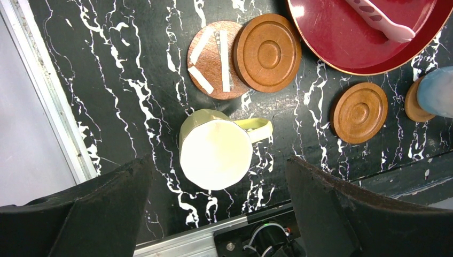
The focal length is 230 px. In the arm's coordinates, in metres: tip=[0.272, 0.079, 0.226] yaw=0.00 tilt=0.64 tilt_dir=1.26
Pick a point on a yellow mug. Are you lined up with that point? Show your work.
Yellow mug: pixel (217, 138)
Spot straight below the gripper: (198, 120)
Offset right in the image ≈ 0.020 m
Offset up in the image ≈ -0.020 m
Image right, in the arm's axes = (cos(yaw), sin(yaw)) = (cos(0.00), sin(0.00)) = (1.000, 0.000)
Image up, in the arm's axes = (-sin(yaw), cos(yaw)) = (0.000, 1.000)
Move = offset right × image right + offset up × image up = 0.020 × (1.000, 0.000) + (-0.020) × (0.000, 1.000) = (0.020, -0.020) m
Target = tip + move = (0.272, 0.079) + (0.020, -0.020) = (0.292, 0.059) m
Distance to move = √(0.020² + (-0.020)²) = 0.028 m
Lined up (within 0.02 m)? 0.028 ≥ 0.02, so no
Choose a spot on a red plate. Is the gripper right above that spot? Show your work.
Red plate: pixel (353, 46)
Spot straight below the gripper: (198, 120)
Offset right in the image ≈ 0.267 m
Offset up in the image ≈ 0.088 m
Image right, in the arm's axes = (cos(yaw), sin(yaw)) = (cos(0.00), sin(0.00)) = (1.000, 0.000)
Image up, in the arm's axes = (-sin(yaw), cos(yaw)) = (0.000, 1.000)
Move = offset right × image right + offset up × image up = 0.267 × (1.000, 0.000) + 0.088 × (0.000, 1.000) = (0.267, 0.088) m
Target = tip + move = (0.272, 0.079) + (0.267, 0.088) = (0.539, 0.167) m
Distance to move = √(0.267² + 0.088²) = 0.281 m
Lined up (within 0.02 m)? 0.281 ≥ 0.02, so no
